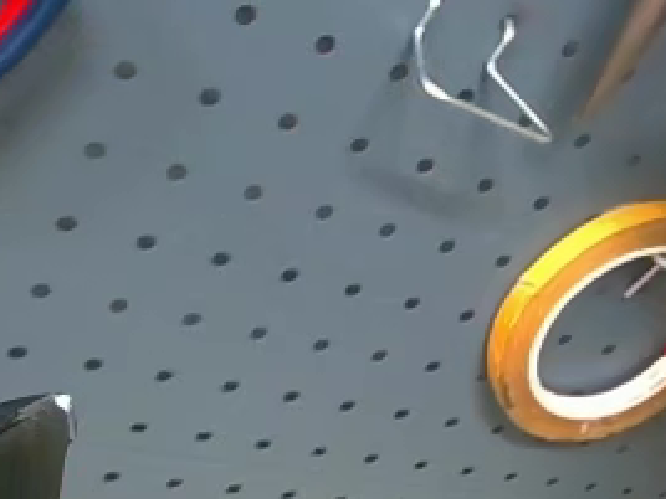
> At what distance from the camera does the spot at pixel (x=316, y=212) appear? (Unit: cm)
29.7
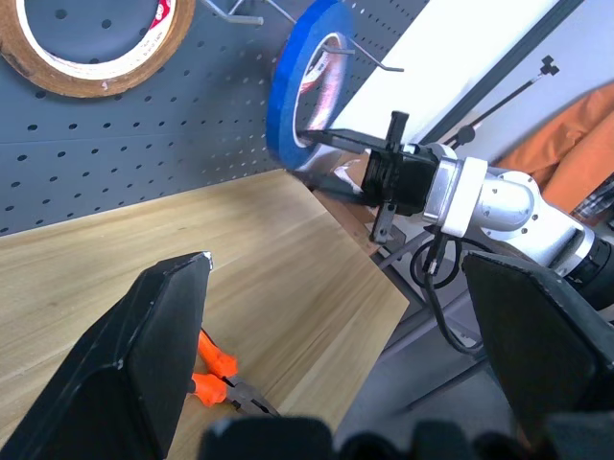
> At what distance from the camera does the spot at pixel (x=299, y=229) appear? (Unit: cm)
53.2
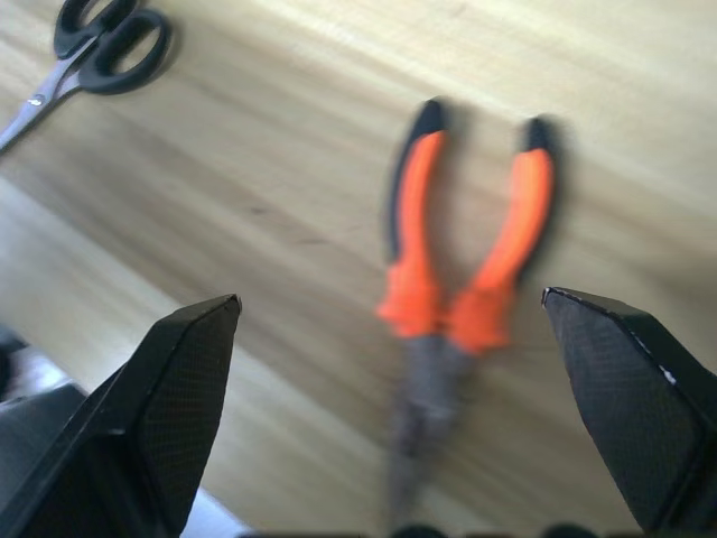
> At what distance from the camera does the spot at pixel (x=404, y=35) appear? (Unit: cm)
19.0
